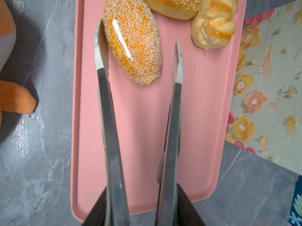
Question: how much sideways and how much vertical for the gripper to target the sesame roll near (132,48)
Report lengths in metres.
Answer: 0.008 to the left / 0.068 up

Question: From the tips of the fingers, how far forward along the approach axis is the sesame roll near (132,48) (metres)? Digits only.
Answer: 0.110

